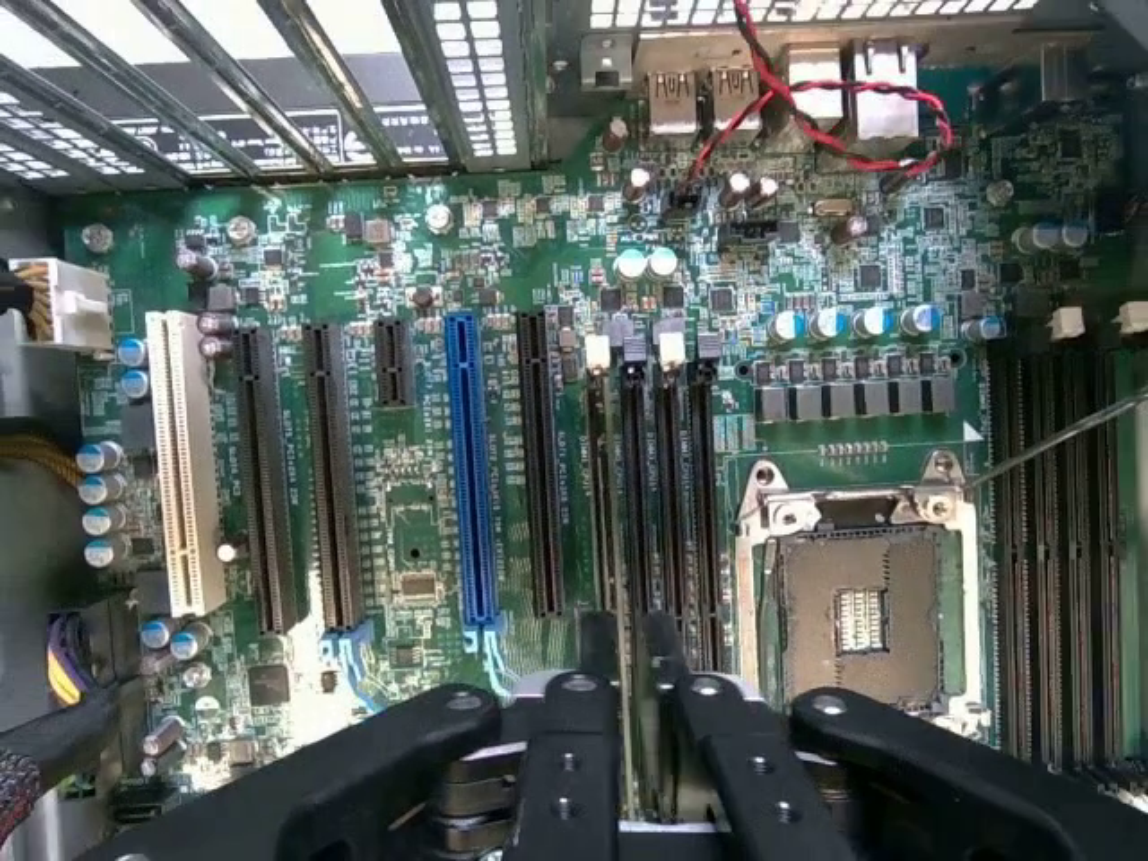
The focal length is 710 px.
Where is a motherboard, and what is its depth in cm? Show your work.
Pixel: (417, 422)
Endpoints: (98, 464), (993, 405)
Apparent size = √((993 - 98)² + (464 - 405)²) = 897 px
Real size ≈ 26.8 cm
Depth = focal length · real size / apparent size = 710 · 26.8 / 897 = 21.2 cm
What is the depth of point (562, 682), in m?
0.11
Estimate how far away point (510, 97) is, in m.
0.16
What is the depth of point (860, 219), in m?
0.20
